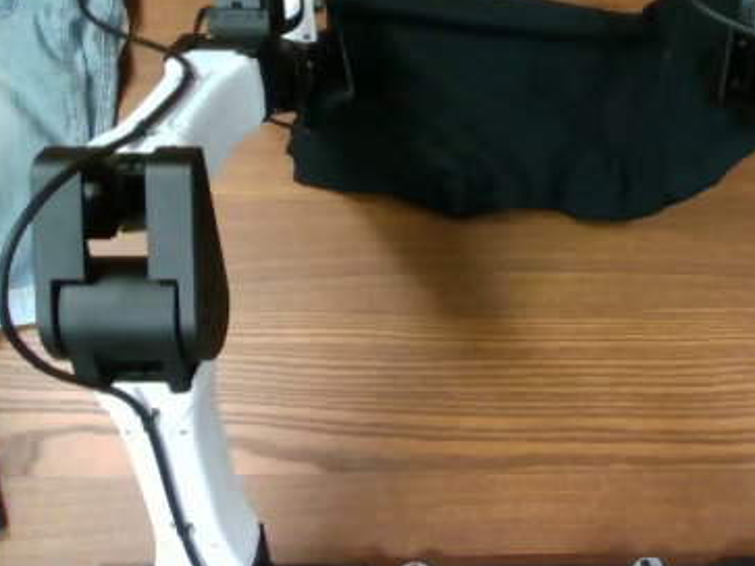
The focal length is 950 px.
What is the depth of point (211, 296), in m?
0.558
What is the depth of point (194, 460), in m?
0.606
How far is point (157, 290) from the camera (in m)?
0.536
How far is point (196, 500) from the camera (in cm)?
62.4
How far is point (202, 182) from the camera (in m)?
0.544
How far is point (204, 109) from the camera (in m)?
0.616
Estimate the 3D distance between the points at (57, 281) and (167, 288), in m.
0.062
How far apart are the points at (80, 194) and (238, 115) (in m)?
0.167
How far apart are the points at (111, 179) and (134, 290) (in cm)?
7.1
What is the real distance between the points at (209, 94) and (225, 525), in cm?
29.5
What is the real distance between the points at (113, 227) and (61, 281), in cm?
4.8
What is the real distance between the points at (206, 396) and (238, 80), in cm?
22.4
